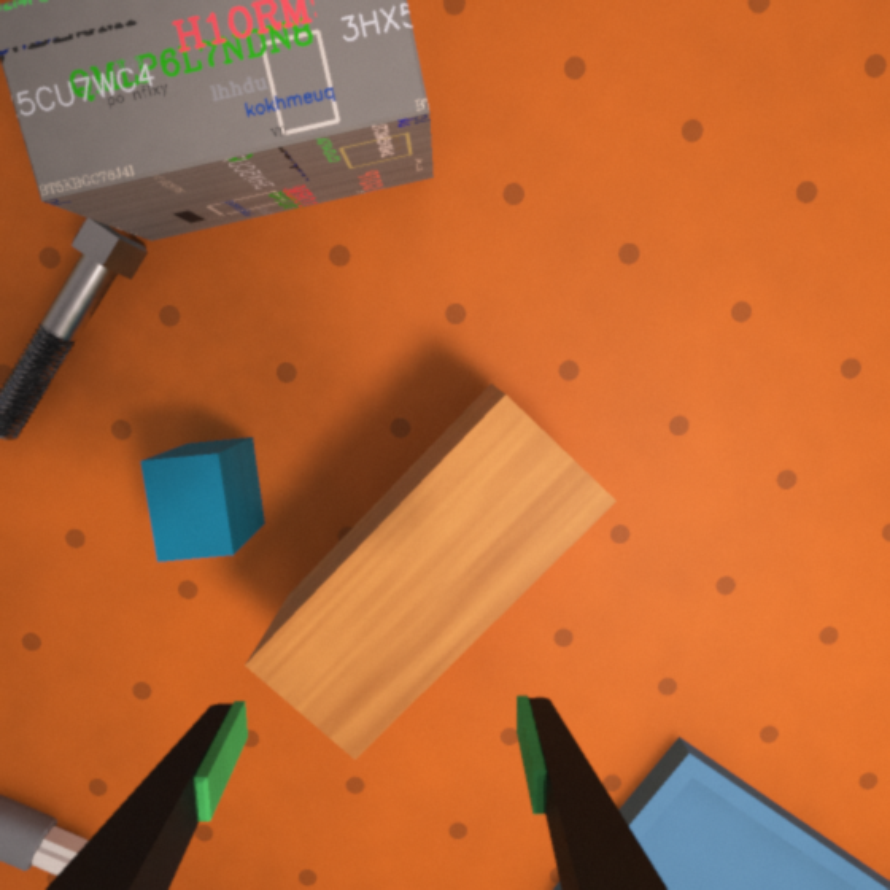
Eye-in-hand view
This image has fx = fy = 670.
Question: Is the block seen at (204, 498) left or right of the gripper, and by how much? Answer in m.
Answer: 0.059 to the left

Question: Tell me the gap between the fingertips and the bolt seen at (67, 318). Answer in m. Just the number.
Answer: 0.168

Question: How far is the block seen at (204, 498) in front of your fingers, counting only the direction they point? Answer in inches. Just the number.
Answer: 3.4

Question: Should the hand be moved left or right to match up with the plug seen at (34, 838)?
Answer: left

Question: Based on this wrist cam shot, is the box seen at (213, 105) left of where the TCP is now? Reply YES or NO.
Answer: YES

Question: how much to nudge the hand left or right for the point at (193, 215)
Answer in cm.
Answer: 6.3 to the left

